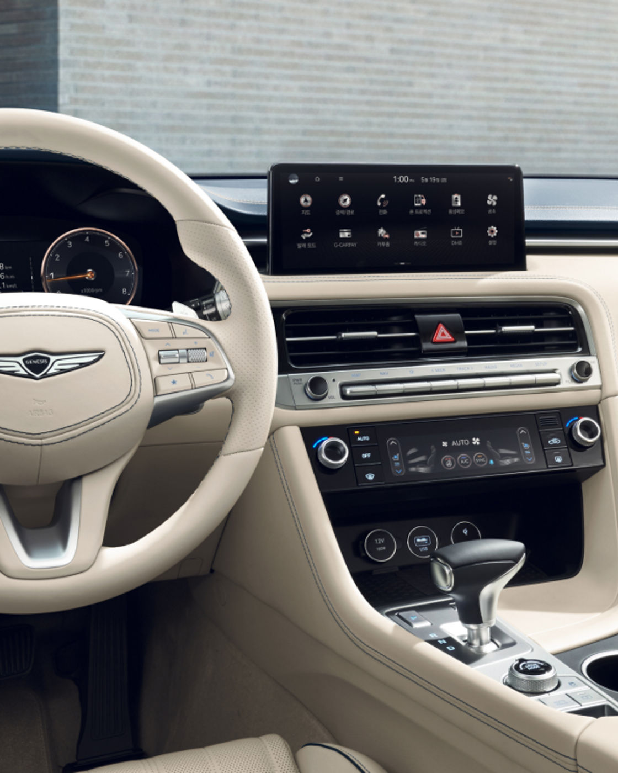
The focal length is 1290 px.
Prompt: Not the pixel distance, the real one: how far is the center stack control panel @ (453,448) from the gear shift lever @ (477,581), in m?
Response: The direct distance between the center stack control panel @ (453,448) and the gear shift lever @ (477,581) works out to 0.22 m.

Prompt: Not the pixel distance, the real one: how far is the air vent @ (404,337) from the infotainment touchscreen @ (394,217), in m?
Response: The direct distance between the air vent @ (404,337) and the infotainment touchscreen @ (394,217) works out to 0.12 m.

Prompt: Not the pixel distance, the real one: how far is the surface at (181,28) from the gauge needle @ (75,276), in m?
Response: The direct distance between the surface at (181,28) and the gauge needle @ (75,276) works out to 0.42 m.

